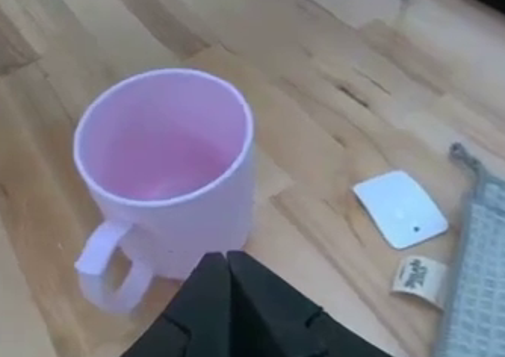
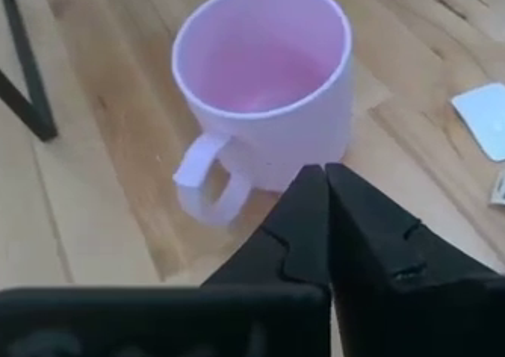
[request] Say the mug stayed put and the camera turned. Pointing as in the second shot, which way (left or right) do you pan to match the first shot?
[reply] right
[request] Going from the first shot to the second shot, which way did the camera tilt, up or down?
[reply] down
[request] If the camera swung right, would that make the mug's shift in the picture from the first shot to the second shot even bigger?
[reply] no
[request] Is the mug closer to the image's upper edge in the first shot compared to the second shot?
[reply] no
